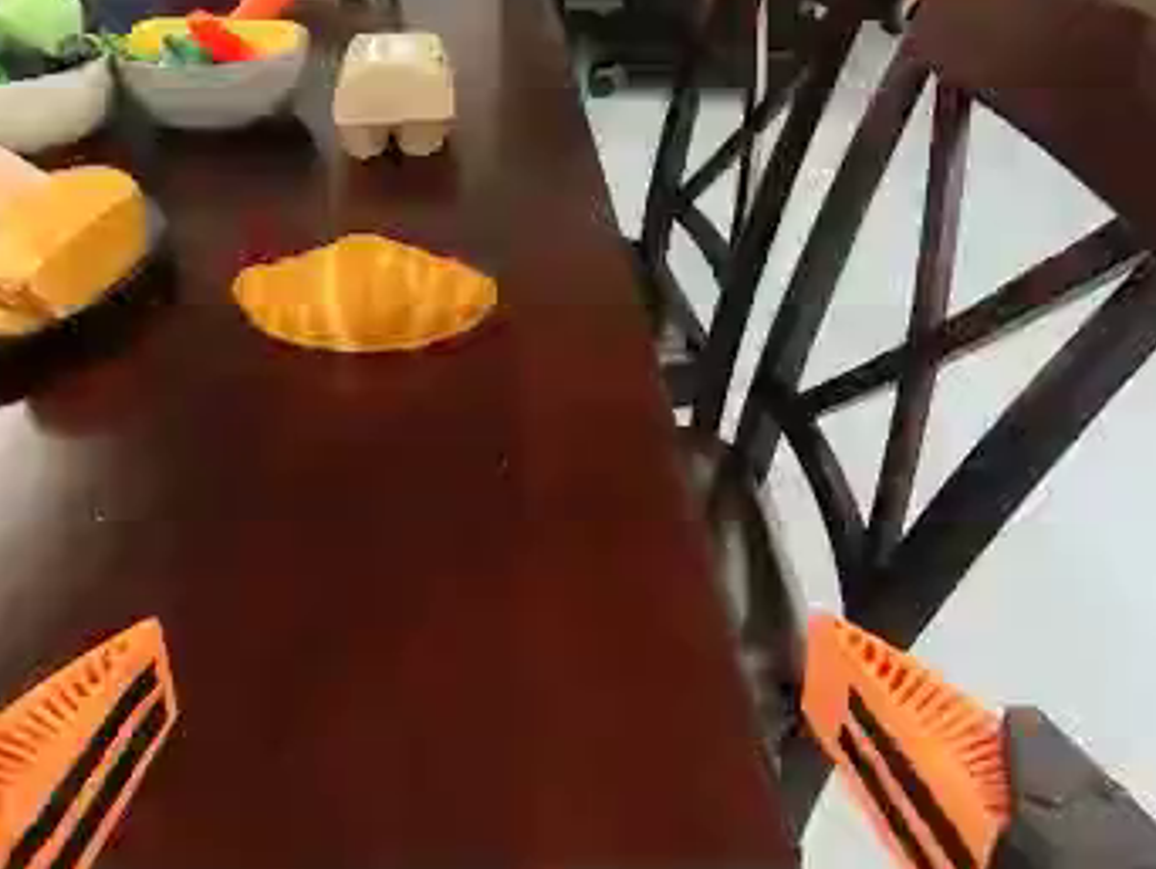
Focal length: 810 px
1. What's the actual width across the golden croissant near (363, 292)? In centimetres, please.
Close to 6.3 centimetres.
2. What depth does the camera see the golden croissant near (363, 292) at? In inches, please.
Roughly 16.9 inches.
